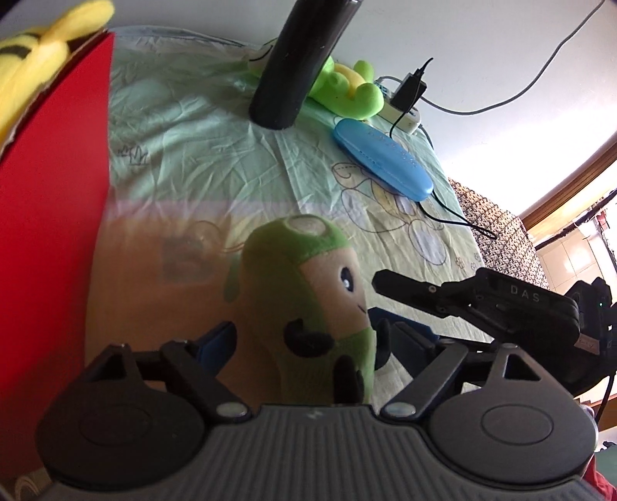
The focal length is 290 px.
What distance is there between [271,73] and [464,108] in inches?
22.18

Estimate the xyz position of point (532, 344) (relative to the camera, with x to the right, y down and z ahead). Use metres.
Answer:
(0.131, 0.054, 0.132)

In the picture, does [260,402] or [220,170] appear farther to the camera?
[220,170]

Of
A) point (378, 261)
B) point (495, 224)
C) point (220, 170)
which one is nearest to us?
point (220, 170)

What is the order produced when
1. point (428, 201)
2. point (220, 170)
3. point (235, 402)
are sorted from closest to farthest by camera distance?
1. point (235, 402)
2. point (220, 170)
3. point (428, 201)

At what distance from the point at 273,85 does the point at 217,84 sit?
9.9 centimetres

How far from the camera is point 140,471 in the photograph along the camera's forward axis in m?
0.034

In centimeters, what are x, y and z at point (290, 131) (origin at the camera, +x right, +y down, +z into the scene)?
(-3.3, -14.7, 31.6)

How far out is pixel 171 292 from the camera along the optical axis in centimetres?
17.0

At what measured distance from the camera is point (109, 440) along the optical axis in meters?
0.039

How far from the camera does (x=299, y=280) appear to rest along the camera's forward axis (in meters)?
0.117

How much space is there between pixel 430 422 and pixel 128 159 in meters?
0.265

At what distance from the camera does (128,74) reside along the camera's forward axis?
242mm

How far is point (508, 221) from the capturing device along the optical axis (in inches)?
36.67

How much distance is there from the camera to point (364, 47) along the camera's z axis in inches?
17.49

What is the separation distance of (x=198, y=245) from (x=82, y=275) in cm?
8.9

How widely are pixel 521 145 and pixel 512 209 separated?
0.386 m

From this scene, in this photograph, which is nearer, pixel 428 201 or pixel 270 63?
pixel 270 63

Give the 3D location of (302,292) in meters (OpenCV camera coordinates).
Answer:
(-0.006, 0.015, 0.117)

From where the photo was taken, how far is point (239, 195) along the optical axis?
0.236 metres

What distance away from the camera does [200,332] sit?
167mm

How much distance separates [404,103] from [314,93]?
0.567 feet

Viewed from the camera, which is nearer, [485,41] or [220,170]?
[220,170]
